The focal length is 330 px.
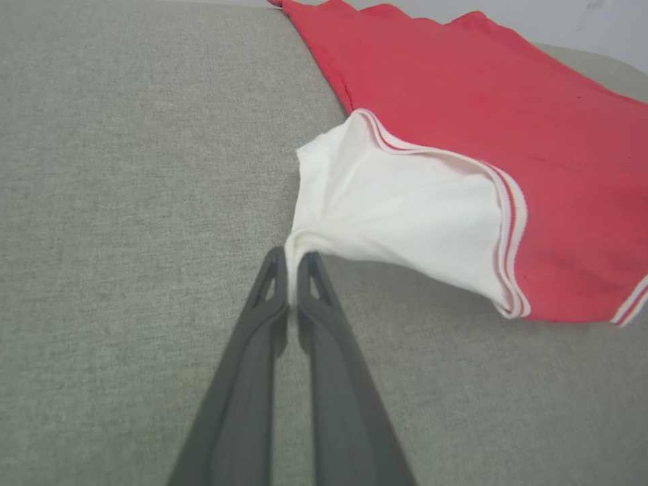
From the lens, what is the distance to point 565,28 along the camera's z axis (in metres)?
0.68

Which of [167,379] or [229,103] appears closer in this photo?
[167,379]

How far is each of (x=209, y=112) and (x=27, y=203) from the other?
0.12 metres

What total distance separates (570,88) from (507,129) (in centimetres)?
15.1

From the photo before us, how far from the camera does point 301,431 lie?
0.14 meters

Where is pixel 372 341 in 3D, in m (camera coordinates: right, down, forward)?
(0.024, 0.049, 0.167)

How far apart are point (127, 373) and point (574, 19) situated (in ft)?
3.17

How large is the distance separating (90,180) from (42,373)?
0.10 m

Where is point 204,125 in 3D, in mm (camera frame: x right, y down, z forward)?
(-77, -76, 207)

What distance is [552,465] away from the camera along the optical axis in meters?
0.16

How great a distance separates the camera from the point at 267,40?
0.932 feet

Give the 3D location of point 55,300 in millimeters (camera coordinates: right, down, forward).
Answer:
(-119, 26, 139)

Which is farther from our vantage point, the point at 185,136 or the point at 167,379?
the point at 185,136

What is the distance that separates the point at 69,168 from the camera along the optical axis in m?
0.17

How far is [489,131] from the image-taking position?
0.27 m

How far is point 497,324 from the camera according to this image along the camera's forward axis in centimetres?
19.0

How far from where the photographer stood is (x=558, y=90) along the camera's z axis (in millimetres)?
345

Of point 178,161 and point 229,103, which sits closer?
point 178,161

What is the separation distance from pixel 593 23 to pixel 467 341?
0.90 meters

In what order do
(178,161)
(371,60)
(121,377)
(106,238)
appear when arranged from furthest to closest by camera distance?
(371,60) > (178,161) > (106,238) > (121,377)

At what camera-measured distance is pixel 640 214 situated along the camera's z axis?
257 millimetres

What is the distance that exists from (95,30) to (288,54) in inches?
6.26

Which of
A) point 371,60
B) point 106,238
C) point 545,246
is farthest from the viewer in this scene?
point 371,60
